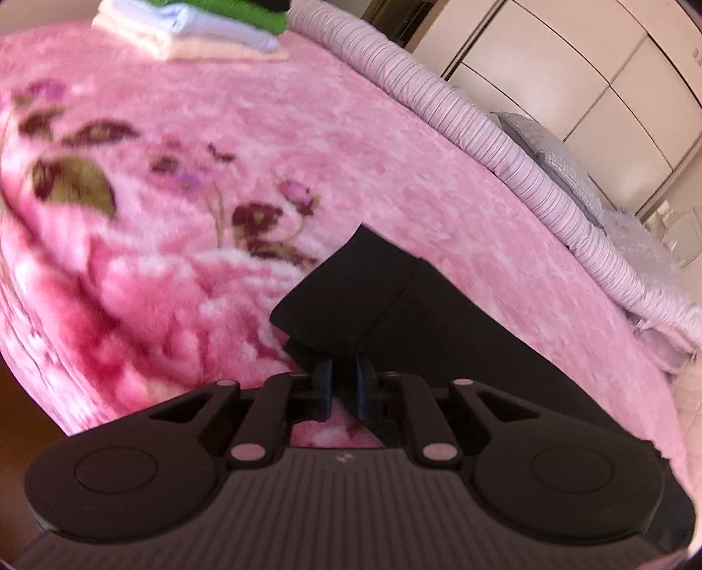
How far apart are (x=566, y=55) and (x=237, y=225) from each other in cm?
235.9

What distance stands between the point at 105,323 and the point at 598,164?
2.454 metres

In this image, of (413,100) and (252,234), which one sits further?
(413,100)

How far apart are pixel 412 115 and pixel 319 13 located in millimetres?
472

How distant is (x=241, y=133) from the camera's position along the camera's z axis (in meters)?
0.287

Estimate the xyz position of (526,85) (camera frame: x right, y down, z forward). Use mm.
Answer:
(1163, -1259, 1563)

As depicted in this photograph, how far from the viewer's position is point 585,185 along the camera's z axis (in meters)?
0.776

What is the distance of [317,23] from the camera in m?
0.751

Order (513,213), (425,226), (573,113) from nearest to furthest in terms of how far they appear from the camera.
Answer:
1. (425,226)
2. (513,213)
3. (573,113)

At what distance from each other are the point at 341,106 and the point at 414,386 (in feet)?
1.769

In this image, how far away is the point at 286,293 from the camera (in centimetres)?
19.2

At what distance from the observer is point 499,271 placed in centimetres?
41.4

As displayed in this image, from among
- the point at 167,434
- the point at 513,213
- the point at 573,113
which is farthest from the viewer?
the point at 573,113

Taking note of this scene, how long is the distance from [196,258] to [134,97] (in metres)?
0.218

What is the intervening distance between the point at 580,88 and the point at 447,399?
2347 millimetres

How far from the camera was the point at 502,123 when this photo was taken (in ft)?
2.931

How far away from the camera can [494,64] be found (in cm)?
157.9

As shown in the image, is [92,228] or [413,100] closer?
[92,228]

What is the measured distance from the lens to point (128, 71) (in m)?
0.260

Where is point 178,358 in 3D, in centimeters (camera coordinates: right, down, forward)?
(-8.0, 3.7, 13.8)

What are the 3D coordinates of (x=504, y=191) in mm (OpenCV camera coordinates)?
(395, -224, 715)

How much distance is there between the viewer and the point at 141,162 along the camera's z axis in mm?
189

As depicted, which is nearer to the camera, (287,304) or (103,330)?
(103,330)
